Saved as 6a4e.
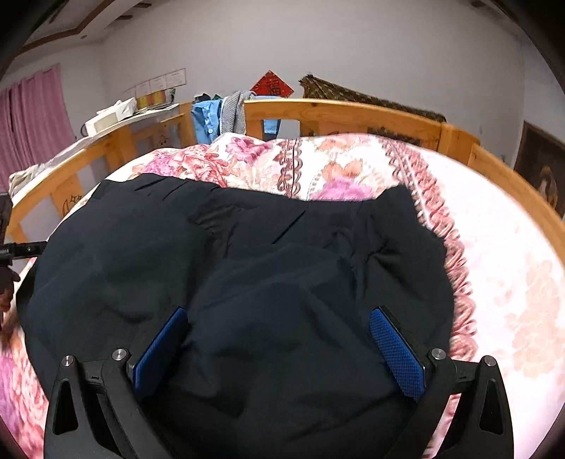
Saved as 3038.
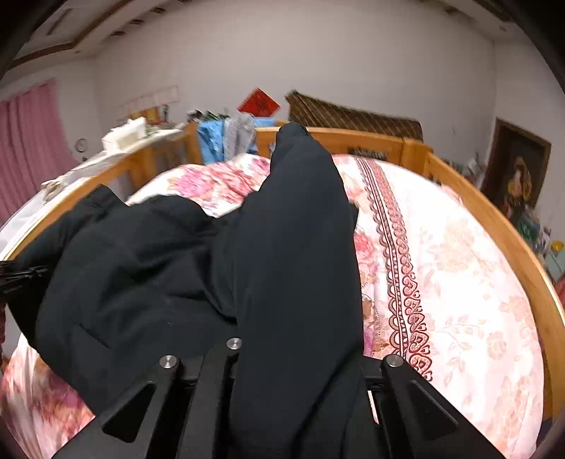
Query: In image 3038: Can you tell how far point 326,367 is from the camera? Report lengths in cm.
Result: Around 6.4 centimetres
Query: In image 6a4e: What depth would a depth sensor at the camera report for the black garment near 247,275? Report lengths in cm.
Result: Around 12.9 centimetres
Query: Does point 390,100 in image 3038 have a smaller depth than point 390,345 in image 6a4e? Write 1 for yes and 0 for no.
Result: 0
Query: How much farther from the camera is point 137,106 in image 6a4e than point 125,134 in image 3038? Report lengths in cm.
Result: 124.1 centimetres
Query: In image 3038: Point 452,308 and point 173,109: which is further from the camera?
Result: Point 173,109
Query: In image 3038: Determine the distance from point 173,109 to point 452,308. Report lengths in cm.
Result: Around 291.1 centimetres
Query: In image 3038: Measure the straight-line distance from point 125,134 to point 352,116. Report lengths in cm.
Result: Around 197.3 centimetres
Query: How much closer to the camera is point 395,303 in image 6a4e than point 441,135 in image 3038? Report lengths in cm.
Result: 156.6 centimetres
